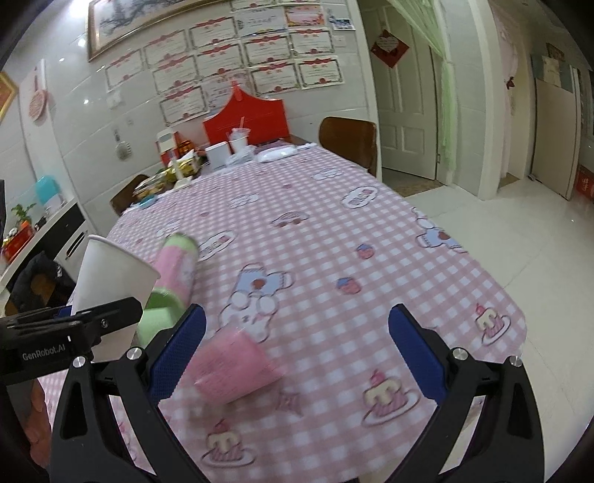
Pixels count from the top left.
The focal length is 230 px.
The range from the camera to the surface at (173, 237) is 32 cm.
For the surface at (188, 328) versus the surface at (356, 114), the deeper object is the surface at (356, 114).
The surface at (184, 305) sits 25 cm from the camera.
From where the picture was taken, the surface at (253, 243) is about 38 cm away.
From where the picture was taken, the surface at (172, 298) is about 24 cm away.
The camera sees the surface at (465, 194) at a depth of 169 cm.
